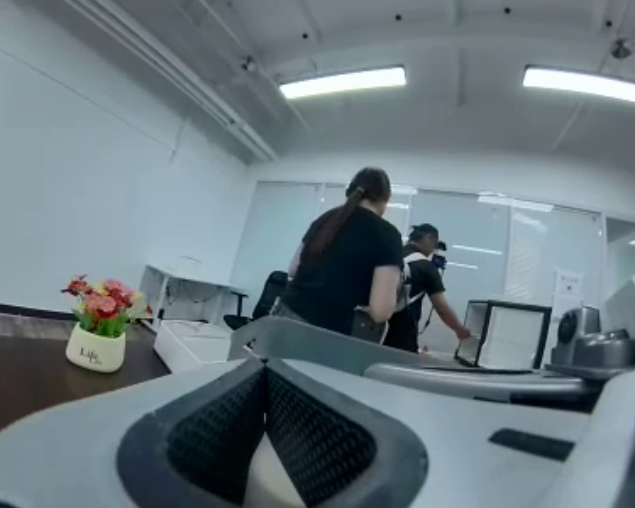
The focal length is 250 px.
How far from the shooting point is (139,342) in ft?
1.936

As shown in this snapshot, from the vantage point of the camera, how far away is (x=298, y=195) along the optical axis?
3.352 meters

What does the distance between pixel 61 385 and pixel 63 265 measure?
2.309 meters

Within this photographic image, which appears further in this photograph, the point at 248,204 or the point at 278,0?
the point at 248,204

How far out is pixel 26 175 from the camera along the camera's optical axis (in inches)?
46.61

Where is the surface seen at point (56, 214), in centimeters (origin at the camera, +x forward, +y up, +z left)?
(150.0, 32.4, 226.3)

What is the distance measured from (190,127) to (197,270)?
1798 mm

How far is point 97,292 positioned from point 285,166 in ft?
11.183

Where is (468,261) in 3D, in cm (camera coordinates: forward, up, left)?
(251.8, -9.0, -153.2)

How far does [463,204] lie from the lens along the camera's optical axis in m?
2.640

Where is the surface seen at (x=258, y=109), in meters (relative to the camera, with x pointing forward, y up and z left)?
(3.343, 2.144, 0.806)

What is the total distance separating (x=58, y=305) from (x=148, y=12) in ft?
10.604

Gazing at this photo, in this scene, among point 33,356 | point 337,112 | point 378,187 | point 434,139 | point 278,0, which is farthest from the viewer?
point 337,112

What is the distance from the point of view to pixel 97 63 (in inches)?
58.17

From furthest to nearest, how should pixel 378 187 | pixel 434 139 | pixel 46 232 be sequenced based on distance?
pixel 434 139
pixel 46 232
pixel 378 187

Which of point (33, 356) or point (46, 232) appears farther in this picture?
point (46, 232)

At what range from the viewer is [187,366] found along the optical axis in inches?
19.11

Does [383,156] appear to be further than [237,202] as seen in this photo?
No

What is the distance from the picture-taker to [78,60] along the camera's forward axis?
1.305 m

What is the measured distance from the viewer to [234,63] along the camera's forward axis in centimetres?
250.1

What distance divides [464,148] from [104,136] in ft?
12.708

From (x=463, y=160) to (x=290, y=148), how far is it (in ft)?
7.481

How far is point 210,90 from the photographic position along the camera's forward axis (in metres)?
2.203
